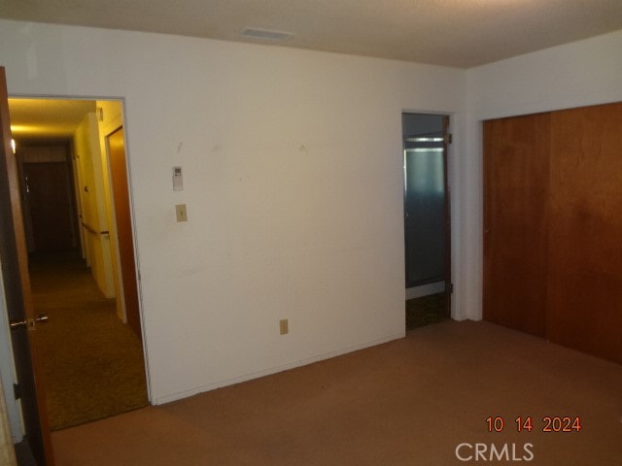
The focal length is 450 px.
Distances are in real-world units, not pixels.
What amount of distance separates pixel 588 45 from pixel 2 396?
13.3 ft

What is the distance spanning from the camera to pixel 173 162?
2941 mm

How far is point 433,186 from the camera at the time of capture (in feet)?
17.4

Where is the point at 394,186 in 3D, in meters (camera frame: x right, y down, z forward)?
(0.71, -0.40, 3.89)

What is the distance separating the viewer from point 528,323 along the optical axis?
4047mm

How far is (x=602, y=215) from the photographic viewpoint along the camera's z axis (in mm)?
3398

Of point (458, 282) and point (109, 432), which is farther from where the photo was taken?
point (458, 282)

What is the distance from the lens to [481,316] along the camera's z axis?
14.7 ft

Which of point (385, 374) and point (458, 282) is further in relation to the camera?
point (458, 282)

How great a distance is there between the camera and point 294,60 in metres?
3.30

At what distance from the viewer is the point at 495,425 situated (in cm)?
265

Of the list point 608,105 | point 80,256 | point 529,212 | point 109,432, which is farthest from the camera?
point 80,256

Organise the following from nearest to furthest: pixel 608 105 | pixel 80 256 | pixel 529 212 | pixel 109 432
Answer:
pixel 109 432
pixel 608 105
pixel 529 212
pixel 80 256

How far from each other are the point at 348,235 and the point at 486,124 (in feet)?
5.76

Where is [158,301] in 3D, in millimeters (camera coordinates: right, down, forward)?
(-994, 448, 2967)

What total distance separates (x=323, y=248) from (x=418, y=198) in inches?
81.9

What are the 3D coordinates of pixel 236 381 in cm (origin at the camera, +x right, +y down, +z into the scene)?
(-54, 108, 330)

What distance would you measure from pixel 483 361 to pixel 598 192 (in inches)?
60.7

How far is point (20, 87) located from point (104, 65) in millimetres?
465

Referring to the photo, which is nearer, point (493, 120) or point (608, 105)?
point (608, 105)

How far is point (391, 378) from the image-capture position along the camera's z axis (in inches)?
130

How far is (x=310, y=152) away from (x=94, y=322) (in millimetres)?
3145

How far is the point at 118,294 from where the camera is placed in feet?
16.1
